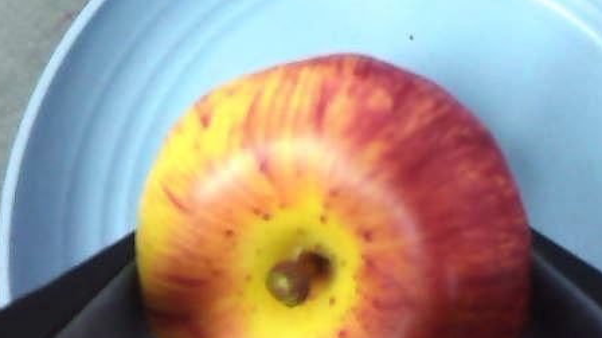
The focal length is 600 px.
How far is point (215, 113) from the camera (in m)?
0.10
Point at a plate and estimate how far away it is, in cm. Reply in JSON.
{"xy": [571, 36], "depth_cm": 17.4}
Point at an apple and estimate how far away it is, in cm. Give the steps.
Pixel: (329, 239)
Endpoints: (137, 246), (528, 246)
Size in pixels = 528 − 137 = 391 px
True size ≈ 6.2 cm
Distance = focal length × true size / size in pixels = 600 × 6.2 / 391 = 9.5 cm
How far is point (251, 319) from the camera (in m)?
0.09
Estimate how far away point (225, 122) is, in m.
0.09
